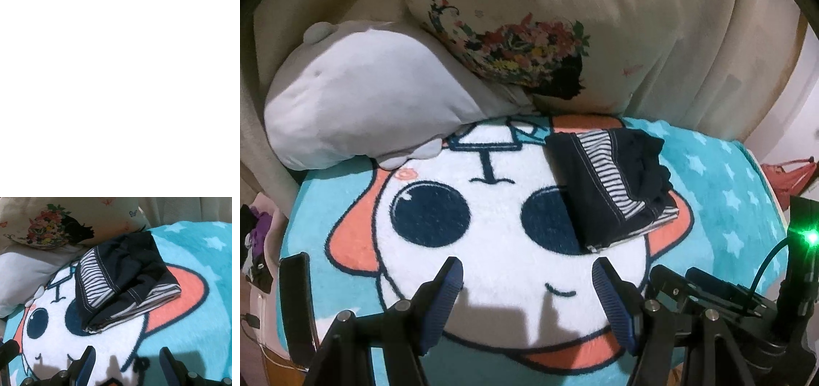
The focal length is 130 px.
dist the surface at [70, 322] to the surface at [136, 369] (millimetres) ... 153
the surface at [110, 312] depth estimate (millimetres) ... 170
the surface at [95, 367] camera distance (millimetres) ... 161
